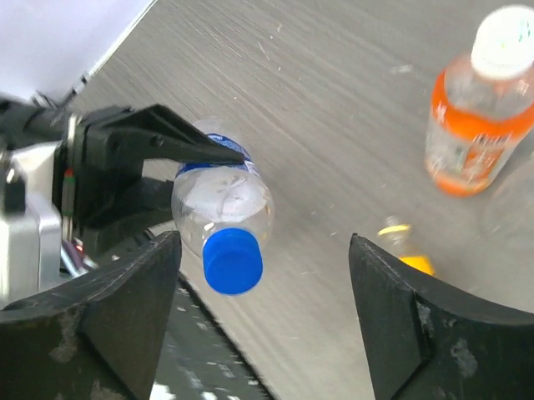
where is the orange bottle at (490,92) relative to the camera? answer as x, y, z in centimeters, using x right, y down, z forward.
(12.9, -6.4, 20.9)

